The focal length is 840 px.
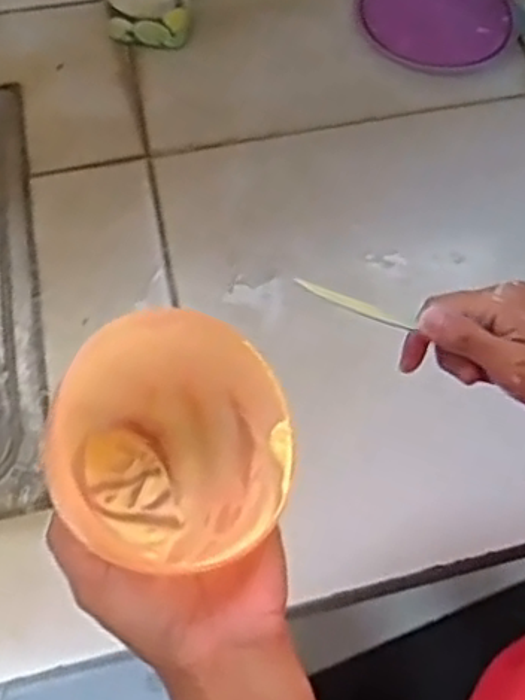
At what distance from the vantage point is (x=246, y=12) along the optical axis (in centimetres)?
81.7

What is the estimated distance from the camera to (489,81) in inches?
31.12

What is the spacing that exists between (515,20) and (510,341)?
496 millimetres

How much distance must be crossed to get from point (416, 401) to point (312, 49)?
0.346 m

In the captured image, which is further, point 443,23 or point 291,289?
point 443,23

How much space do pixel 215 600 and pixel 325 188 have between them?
469 mm

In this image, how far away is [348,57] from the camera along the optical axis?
0.782 m

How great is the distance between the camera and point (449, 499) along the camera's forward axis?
733 millimetres

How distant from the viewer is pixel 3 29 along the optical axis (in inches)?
31.77

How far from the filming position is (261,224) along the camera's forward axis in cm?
75.4

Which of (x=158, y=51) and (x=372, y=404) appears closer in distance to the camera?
(x=372, y=404)

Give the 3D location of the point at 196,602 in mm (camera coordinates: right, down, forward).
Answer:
(-28, 108, 400)

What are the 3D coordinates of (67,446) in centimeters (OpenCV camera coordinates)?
(-9.3, 4.3, 42.5)

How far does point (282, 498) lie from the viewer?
41.8cm

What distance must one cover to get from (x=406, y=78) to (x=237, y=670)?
23.14 inches

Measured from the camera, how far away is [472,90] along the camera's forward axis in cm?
78.8

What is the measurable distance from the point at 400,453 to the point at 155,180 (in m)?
0.323

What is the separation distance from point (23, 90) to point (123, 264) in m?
0.220

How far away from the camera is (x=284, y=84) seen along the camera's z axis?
0.762 m

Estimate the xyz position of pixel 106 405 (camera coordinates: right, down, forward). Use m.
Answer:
(-0.081, 0.026, 0.456)
